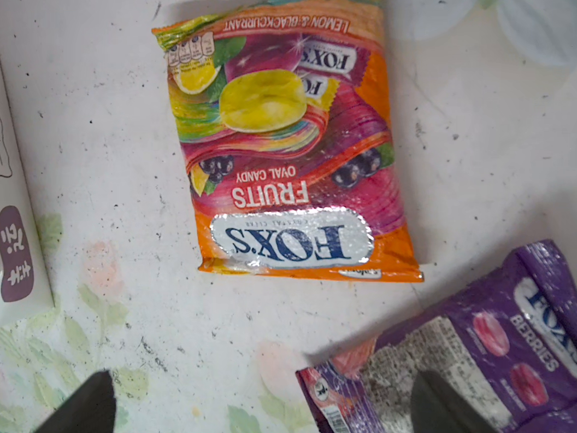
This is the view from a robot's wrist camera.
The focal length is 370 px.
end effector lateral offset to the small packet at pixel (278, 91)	10 millimeters right
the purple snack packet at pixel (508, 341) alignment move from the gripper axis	111 millimeters right, 45 millimeters down
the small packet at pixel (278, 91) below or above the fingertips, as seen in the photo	above
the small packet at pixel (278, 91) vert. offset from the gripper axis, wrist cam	43 millimeters up
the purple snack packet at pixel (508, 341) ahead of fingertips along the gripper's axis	53 millimeters
